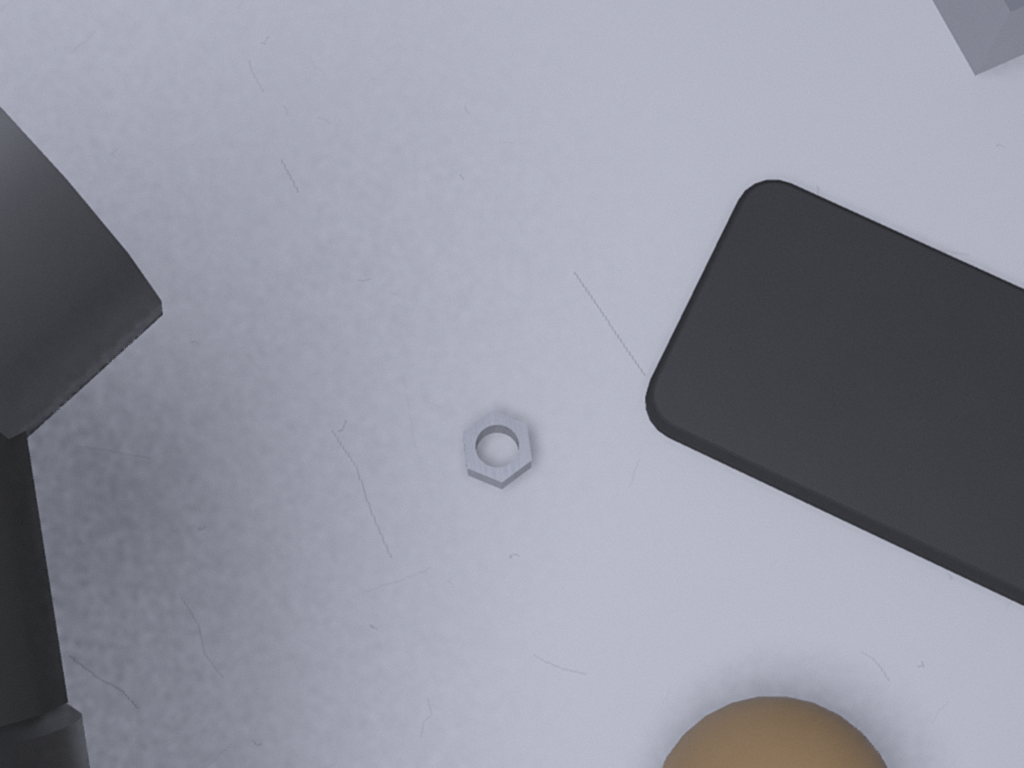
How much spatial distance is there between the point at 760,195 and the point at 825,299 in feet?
0.10

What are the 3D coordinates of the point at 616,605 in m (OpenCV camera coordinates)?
(0.026, 0.054, 0.495)

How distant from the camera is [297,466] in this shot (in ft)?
1.65

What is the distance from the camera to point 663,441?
50.6 centimetres

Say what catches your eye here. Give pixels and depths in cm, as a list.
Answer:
- nut (491, 427): 50.0 cm

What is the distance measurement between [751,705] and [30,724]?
0.604 ft

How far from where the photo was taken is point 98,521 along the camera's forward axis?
500 millimetres

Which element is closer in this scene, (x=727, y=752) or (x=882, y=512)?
(x=727, y=752)

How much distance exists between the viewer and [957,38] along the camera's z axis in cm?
53.3

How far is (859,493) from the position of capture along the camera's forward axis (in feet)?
1.62

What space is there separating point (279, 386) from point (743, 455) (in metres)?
0.12

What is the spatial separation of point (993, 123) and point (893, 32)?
36 mm

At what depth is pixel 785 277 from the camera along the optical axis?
0.51 m

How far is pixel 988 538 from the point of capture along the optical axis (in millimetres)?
492

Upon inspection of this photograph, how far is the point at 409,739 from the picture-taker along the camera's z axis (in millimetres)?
487

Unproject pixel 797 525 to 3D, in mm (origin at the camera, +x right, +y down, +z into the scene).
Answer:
(71, 35, 501)

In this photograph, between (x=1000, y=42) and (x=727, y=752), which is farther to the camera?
(x=1000, y=42)
